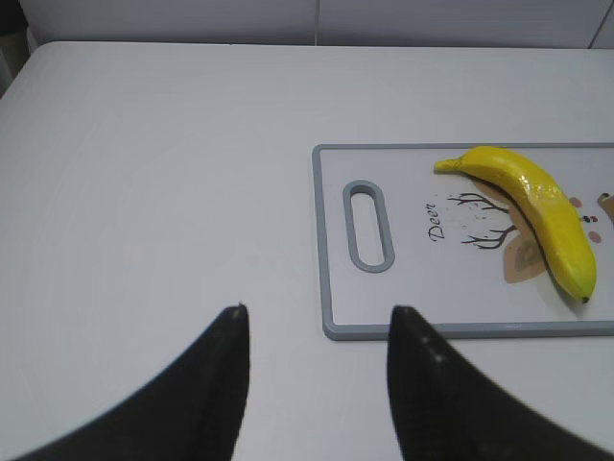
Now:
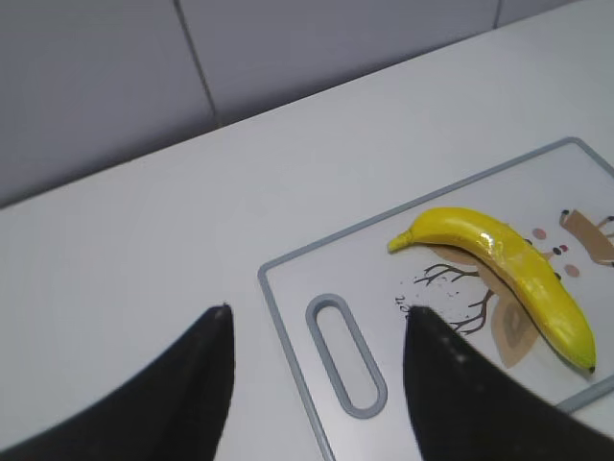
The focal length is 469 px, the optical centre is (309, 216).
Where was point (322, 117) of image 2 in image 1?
[413, 64]
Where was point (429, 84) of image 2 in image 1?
[518, 70]
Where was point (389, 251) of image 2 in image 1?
[435, 170]
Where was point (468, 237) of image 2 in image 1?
[511, 174]
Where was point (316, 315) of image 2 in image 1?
[351, 195]
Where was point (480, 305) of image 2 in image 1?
[500, 233]
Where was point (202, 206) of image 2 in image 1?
[283, 91]
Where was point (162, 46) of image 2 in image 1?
out of view
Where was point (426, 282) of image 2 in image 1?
[458, 202]
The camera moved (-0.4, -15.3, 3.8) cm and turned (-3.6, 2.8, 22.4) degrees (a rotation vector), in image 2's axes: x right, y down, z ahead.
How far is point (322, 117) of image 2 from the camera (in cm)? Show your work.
In image 1: (413, 64)
Lens distortion: small
With the camera's turn undone = (413, 64) rotated by (3.6, -2.8, -22.4) degrees = (320, 8)
Parallax in y = 8 - 117 = -109 px
Pixels from centre = 8 - 216 = -208 px
Depth = (focal length * move down - pixels from centre * move ahead) / parallax = (469 * (-15.3) - (-208) * 3.8) / (-109) = (-7175.7 - (-790.4)) / (-109) = -6385.3 / (-109) = 58.6 cm
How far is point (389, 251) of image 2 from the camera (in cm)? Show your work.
In image 1: (435, 170)
Lens distortion: small
With the camera's turn undone = (435, 170) rotated by (3.6, -2.8, -22.4) degrees = (380, 101)
Parallax in y = 101 - 251 = -150 px
Pixels from centre = 101 - 216 = -115 px
Depth = (focal length * move down - pixels from centre * move ahead) / parallax = (469 * (-15.3) - (-115) * 3.8) / (-150) = (-7175.7 - (-437)) / (-150) = -6738.7 / (-150) = 44.9 cm
